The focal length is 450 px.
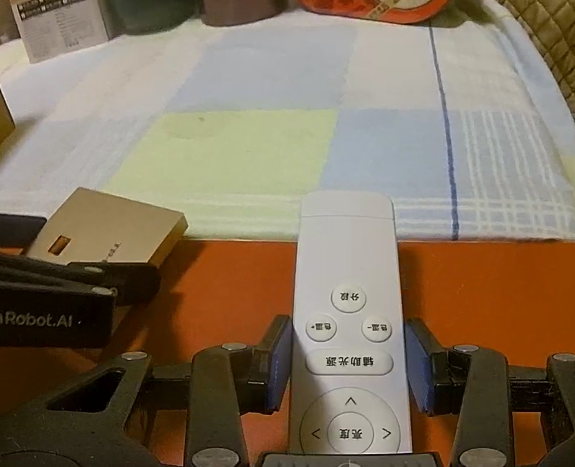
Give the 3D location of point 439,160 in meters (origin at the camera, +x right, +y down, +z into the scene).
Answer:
(0.090, -0.043, 0.257)

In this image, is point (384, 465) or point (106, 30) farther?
point (106, 30)

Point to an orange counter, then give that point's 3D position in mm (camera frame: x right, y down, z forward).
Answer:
[521,285], at (105, 24, 186)

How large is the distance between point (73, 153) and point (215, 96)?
0.125m

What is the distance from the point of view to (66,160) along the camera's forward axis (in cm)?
32.7

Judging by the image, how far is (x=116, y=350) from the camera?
7.76 inches

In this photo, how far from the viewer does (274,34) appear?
442 millimetres

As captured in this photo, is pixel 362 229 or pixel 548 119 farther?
pixel 548 119

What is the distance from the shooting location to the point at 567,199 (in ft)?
0.713

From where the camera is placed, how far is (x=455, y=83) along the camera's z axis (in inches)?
12.61

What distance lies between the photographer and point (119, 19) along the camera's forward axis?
51.2 cm

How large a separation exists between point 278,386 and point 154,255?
0.123 meters

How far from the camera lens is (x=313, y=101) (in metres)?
0.327

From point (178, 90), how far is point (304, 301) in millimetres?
296

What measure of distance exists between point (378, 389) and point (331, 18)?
43.5 centimetres

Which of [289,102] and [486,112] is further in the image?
[289,102]

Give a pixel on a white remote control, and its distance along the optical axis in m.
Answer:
(346, 328), 0.136 m

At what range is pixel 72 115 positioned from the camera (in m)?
0.386

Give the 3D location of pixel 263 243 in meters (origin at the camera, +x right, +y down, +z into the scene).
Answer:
(-0.012, 0.005, 0.232)
